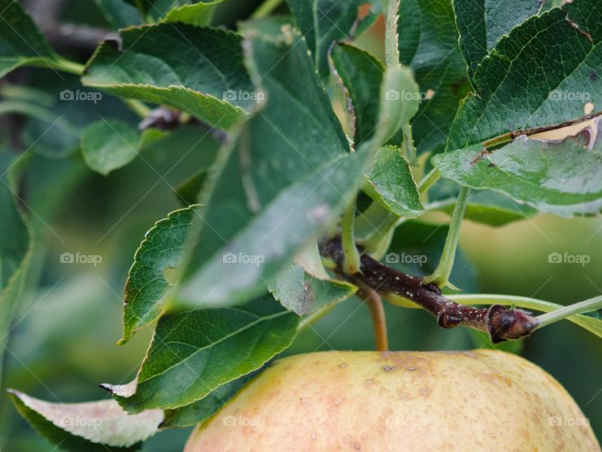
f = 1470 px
Question: When you look at this picture and think about how far things are from the camera, which would you say is nearer, pixel (578, 147) or pixel (273, 193)?
Answer: pixel (273, 193)

Question: how far away is pixel (406, 407) from the green leaf at (281, 177)
I need it in mm.
Answer: around 88 mm

Question: How far into the scene is the green leaf at (281, 177), counting from the camera? I need it in mm.
Answer: around 244 mm

